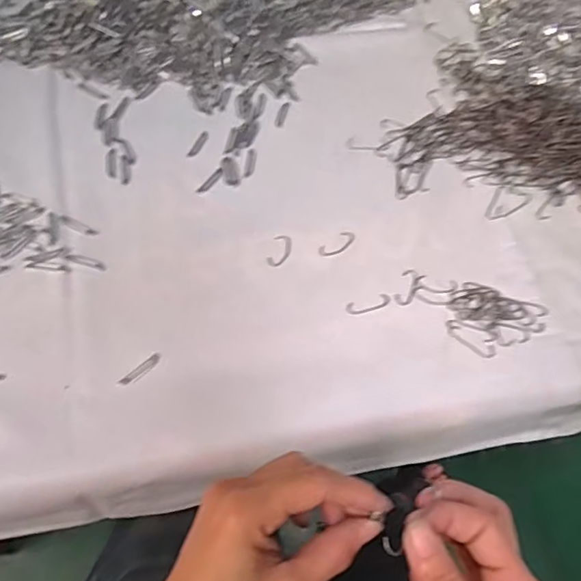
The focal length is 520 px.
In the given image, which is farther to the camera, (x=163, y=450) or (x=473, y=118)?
(x=473, y=118)

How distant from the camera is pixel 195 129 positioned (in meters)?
0.490

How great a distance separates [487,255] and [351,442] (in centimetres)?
19.5

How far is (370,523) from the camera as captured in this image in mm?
267

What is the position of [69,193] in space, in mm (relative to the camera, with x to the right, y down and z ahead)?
(-194, -85, 457)

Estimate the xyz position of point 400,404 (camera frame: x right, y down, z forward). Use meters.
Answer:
(0.084, 0.087, 0.402)

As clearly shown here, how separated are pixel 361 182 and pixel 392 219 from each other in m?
0.046

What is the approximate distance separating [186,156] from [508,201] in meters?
0.295

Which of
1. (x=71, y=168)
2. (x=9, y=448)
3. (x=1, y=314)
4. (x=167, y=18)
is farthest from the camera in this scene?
(x=167, y=18)

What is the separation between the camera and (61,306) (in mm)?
416

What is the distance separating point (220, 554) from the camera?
238 millimetres

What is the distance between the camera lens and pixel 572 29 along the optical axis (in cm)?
53.6

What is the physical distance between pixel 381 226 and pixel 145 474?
276 mm

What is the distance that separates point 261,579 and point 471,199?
364 millimetres

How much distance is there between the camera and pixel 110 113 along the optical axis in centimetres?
49.3

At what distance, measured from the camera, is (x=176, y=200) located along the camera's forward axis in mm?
456

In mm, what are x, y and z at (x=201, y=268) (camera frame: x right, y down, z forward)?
(-73, -18, 433)

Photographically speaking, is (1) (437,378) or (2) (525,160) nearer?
(1) (437,378)

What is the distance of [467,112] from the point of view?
0.507 meters

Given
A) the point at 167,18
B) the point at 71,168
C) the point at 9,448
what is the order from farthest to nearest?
the point at 167,18, the point at 71,168, the point at 9,448

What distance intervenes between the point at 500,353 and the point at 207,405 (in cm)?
23.0

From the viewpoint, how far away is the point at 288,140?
49.1 cm
